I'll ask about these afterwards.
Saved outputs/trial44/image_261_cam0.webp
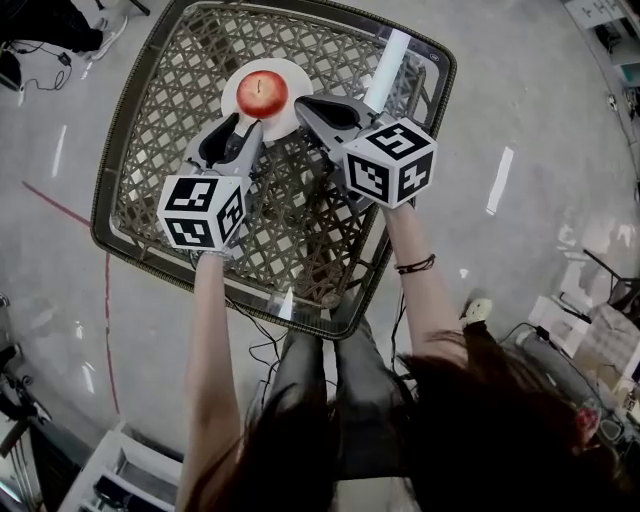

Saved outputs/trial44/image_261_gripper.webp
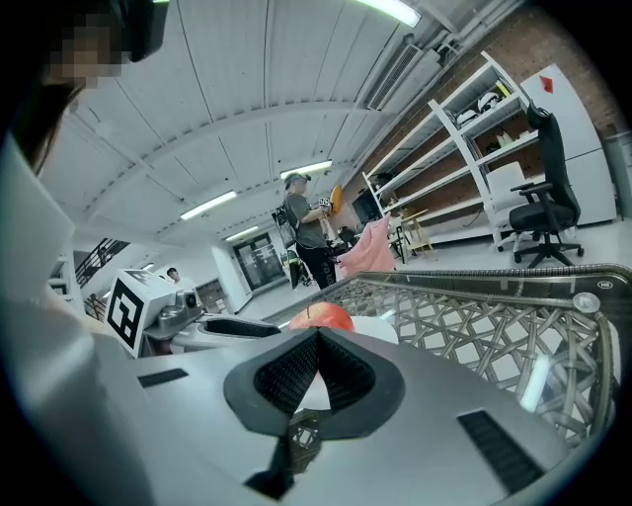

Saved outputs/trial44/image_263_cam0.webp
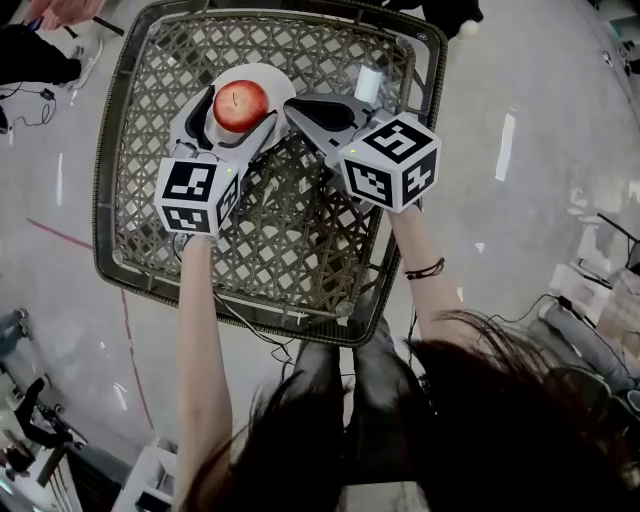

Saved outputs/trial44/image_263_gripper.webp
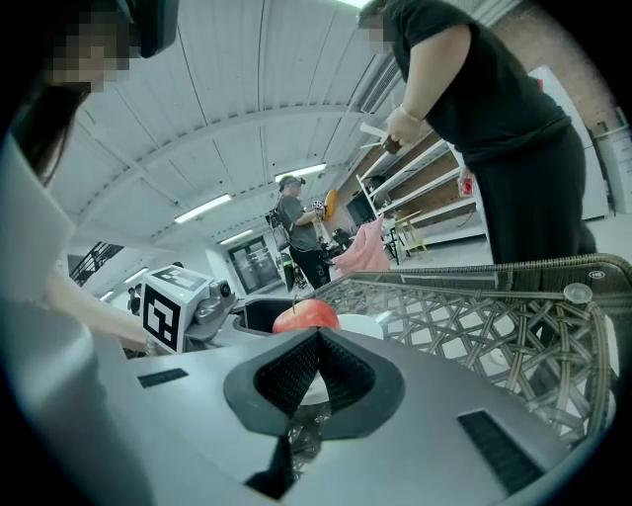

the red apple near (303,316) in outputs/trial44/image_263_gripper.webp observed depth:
0.5 ft
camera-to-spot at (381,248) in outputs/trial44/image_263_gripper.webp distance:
5.0 ft
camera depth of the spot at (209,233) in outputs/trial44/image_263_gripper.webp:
14.7 ft
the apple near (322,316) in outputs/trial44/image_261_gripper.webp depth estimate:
0.5 ft
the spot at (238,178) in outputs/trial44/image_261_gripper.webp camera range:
9.3 ft
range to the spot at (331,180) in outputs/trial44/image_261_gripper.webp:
15.5 ft
